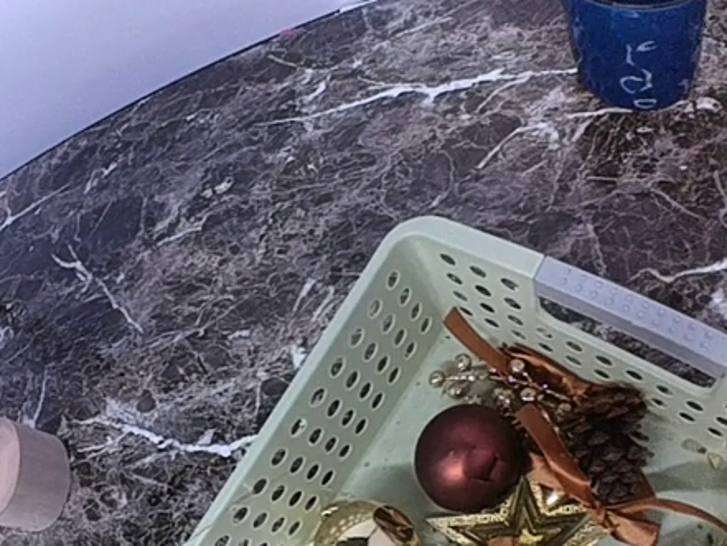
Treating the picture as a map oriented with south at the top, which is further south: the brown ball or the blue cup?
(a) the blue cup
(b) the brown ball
(a)

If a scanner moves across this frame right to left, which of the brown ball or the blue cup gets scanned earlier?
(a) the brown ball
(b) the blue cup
(b)

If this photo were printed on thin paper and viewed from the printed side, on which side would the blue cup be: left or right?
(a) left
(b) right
(b)

